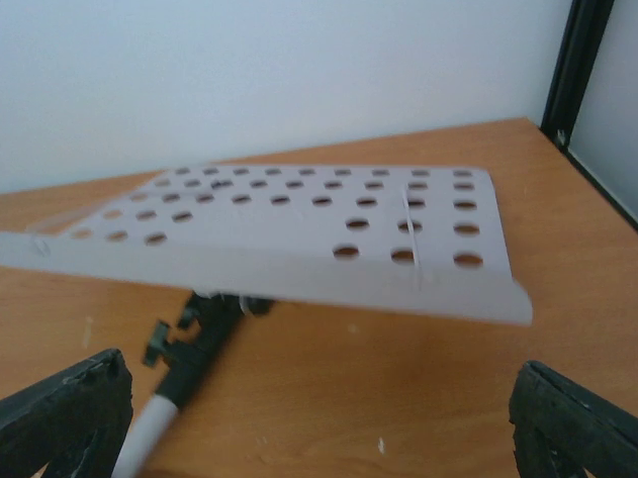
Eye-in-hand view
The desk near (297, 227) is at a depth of 13 inches.
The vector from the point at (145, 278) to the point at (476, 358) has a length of 9 inches.
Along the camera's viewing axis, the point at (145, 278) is 11 inches out.
